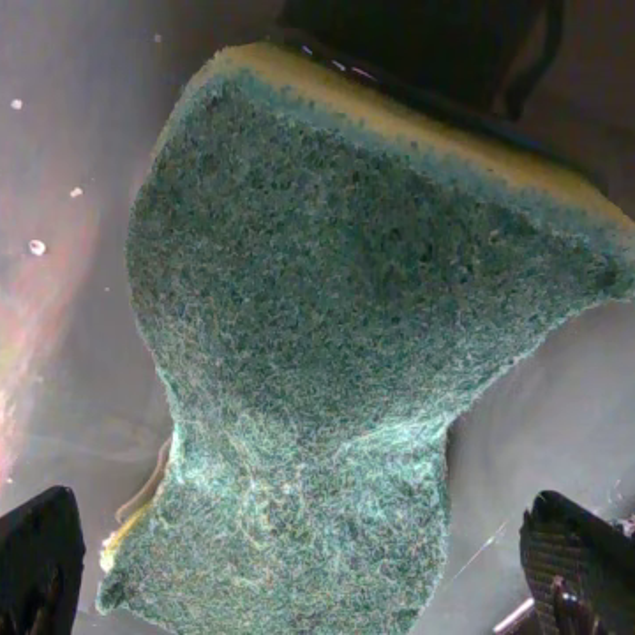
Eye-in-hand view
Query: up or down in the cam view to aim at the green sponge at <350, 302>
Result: Head up to aim at the green sponge at <350, 302>.
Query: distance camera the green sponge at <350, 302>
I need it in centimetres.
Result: Roughly 8.2 centimetres.
